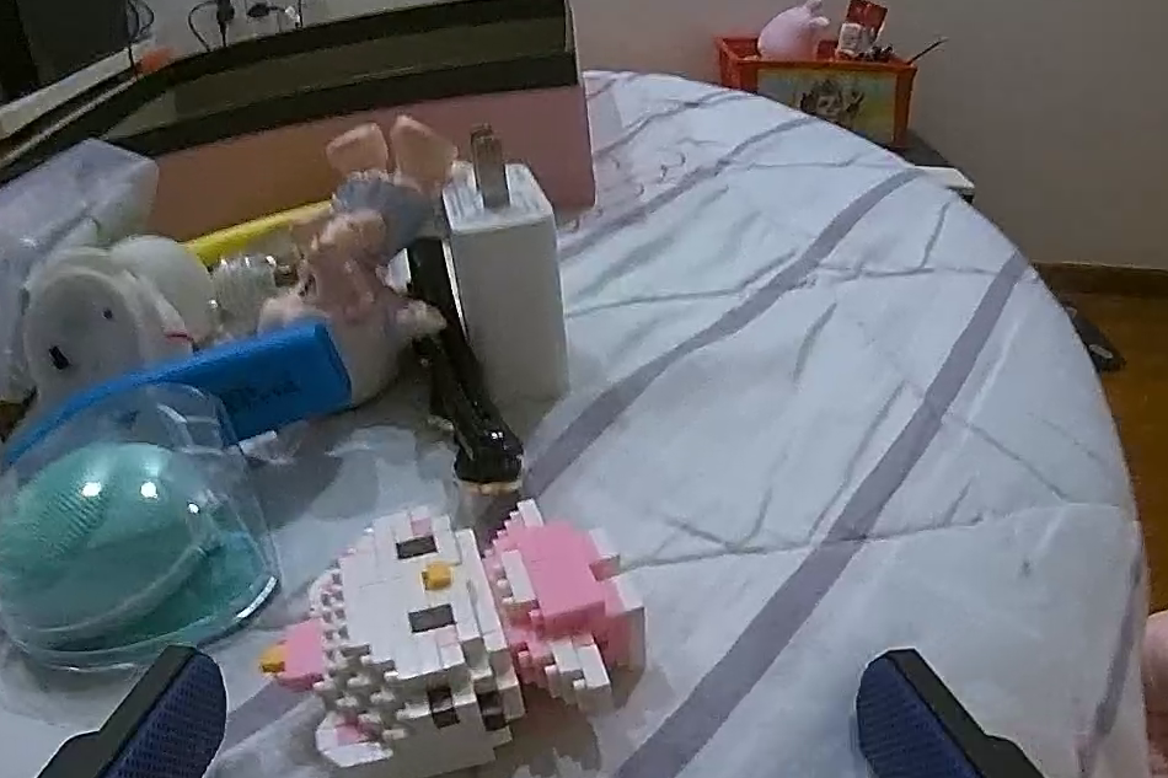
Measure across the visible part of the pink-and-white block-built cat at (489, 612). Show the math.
Actual size ≈ 5.0 cm
Edges: (320, 698), (611, 551)
Size in pixels = √((611 - 320)² + (698 - 551)²) = 326 px
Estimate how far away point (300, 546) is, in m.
0.150
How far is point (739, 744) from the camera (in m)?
0.104
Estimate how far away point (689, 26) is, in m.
1.228
